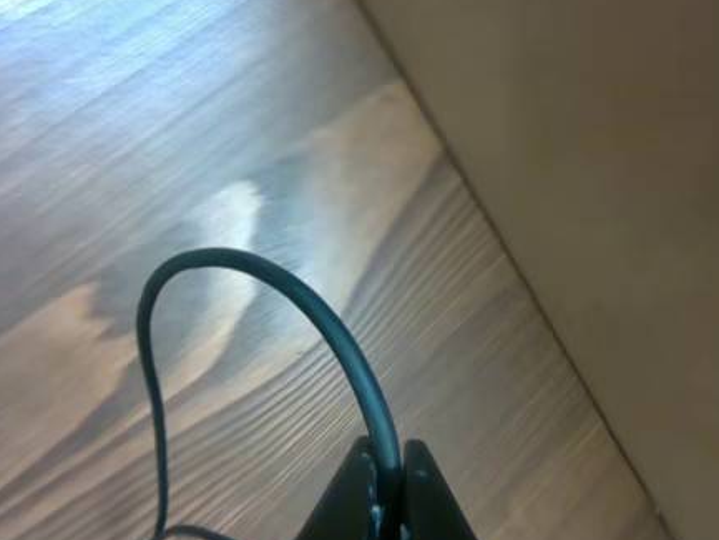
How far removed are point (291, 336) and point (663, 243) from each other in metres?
0.201

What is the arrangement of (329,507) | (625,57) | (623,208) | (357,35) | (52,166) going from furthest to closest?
(357,35) > (52,166) > (623,208) > (625,57) > (329,507)

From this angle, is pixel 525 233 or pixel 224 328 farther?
pixel 525 233

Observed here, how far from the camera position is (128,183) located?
0.284m

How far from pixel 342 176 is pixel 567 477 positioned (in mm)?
273

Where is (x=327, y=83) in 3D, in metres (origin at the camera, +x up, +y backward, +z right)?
(0.110, -0.321, -0.018)

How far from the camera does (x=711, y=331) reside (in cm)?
25.1

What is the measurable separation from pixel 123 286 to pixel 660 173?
0.260 m

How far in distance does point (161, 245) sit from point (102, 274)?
0.105 ft

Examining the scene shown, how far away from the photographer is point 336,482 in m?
0.076

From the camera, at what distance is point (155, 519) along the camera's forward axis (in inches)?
11.30

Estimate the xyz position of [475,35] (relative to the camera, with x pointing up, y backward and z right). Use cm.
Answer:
(11.3, -25.9, 5.6)

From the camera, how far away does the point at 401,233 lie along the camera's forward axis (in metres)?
0.338

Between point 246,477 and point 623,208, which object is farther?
point 246,477

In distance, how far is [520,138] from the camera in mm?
280

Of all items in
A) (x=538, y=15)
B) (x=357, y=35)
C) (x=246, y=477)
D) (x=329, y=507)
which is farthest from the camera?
(x=357, y=35)

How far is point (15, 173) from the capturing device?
0.873 ft

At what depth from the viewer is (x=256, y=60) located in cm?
30.6

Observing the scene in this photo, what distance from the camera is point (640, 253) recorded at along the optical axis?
0.258 metres

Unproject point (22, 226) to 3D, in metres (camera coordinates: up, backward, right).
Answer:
(0.021, -0.267, -0.161)

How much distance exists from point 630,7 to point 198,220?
223mm

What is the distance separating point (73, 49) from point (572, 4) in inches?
9.21

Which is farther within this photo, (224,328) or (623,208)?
(224,328)
